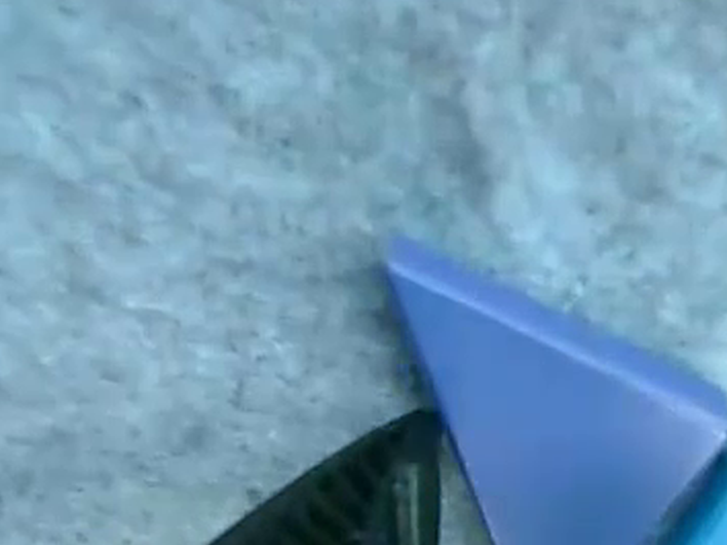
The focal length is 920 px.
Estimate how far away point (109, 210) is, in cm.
10.4
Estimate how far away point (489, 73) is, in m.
0.097
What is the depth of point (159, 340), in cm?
11.1
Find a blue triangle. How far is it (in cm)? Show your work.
Location: (582, 434)
Edges: (457, 451), (673, 365)
Apparent size = sqrt((673 - 457)**2 + (451 - 365)**2) = 232 px
Physical size ~ 2.7 cm
Depth = focal length * physical size / apparent size = 920 * 2.7 / 232 = 10.7 cm
